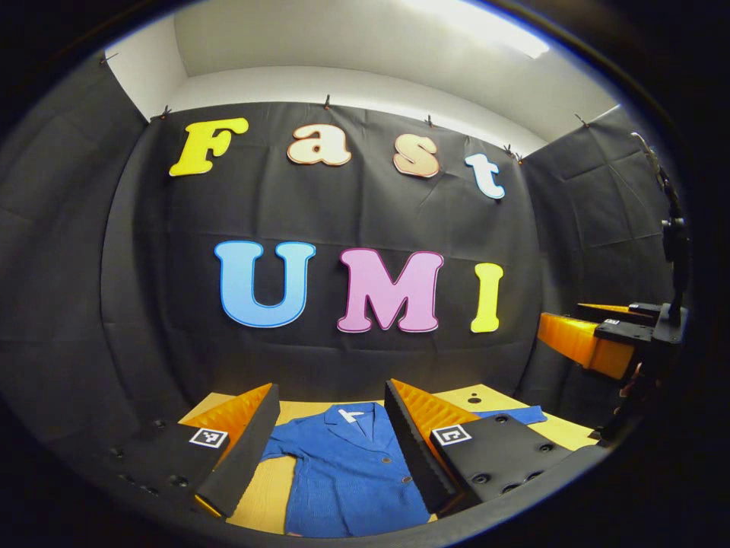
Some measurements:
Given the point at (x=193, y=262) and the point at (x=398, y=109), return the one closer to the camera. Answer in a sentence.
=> The point at (x=193, y=262) and the point at (x=398, y=109) differ in depth, and the closer of them is the point at (x=193, y=262).
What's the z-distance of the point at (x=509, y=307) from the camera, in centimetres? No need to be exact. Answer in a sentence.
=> In this image, the depth of the point at (x=509, y=307) is roughly 91 cm.
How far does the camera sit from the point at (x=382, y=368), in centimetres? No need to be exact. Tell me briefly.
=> The depth of the point at (x=382, y=368) is 81 cm.
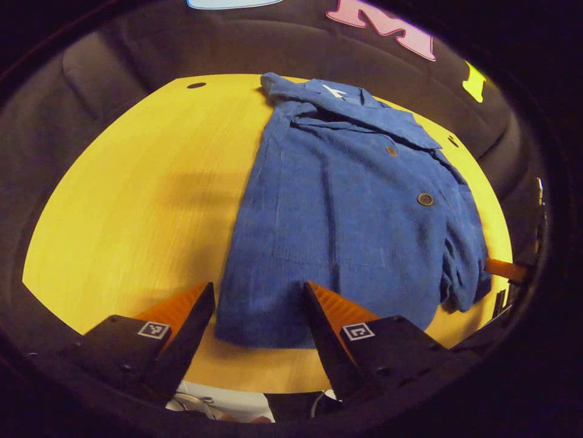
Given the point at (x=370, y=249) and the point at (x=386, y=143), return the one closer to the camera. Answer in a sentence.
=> The point at (x=370, y=249) and the point at (x=386, y=143) differ in depth, and the closer of them is the point at (x=370, y=249).
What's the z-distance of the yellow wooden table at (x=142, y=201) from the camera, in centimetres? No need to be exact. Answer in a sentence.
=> In this image, the depth of the yellow wooden table at (x=142, y=201) is roughly 18 cm.
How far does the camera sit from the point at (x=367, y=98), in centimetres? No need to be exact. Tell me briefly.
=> The depth of the point at (x=367, y=98) is 41 cm.
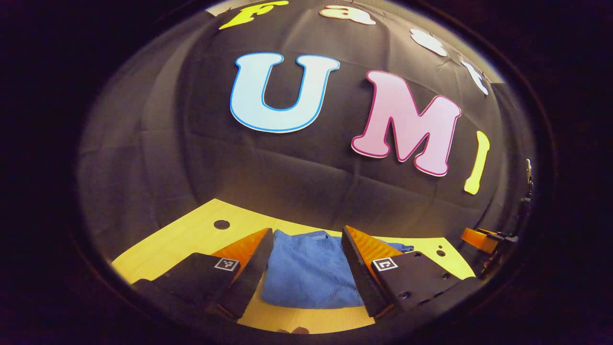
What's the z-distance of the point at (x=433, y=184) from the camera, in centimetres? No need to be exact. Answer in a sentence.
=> In this image, the depth of the point at (x=433, y=184) is roughly 39 cm.
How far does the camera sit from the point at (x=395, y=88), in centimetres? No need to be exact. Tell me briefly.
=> The depth of the point at (x=395, y=88) is 32 cm.
